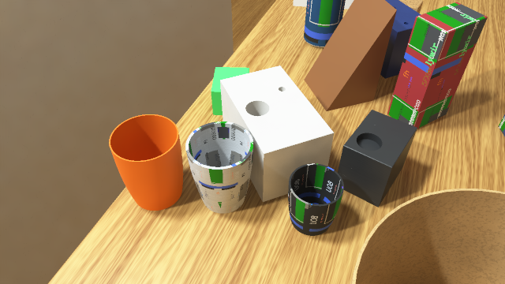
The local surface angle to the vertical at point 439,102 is 0°.
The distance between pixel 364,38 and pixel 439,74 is 9.1 centimetres.
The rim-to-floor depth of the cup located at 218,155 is 7.0 centimetres.
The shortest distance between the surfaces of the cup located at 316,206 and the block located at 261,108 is 1.2 centimetres.
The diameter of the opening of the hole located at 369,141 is 2.4 centimetres.
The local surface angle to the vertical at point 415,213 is 1°.
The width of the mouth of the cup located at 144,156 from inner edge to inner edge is 5.9 centimetres.
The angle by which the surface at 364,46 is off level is 62°.
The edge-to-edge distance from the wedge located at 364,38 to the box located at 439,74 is 2.8 centimetres.
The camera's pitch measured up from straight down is 45°.
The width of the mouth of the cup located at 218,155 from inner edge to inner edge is 5.5 centimetres.
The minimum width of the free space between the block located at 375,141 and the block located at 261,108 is 1.1 centimetres.
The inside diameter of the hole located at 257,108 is 2.4 centimetres.
